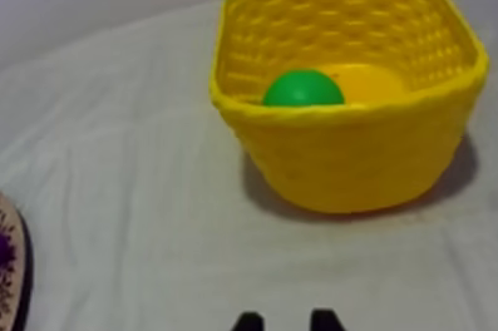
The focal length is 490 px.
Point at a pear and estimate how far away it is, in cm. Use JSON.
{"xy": [304, 89], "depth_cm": 33.9}
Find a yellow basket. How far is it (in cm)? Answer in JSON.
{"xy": [353, 154], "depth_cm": 28.3}
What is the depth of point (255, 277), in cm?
31.6
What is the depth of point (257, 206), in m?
0.36
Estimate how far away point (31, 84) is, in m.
0.52
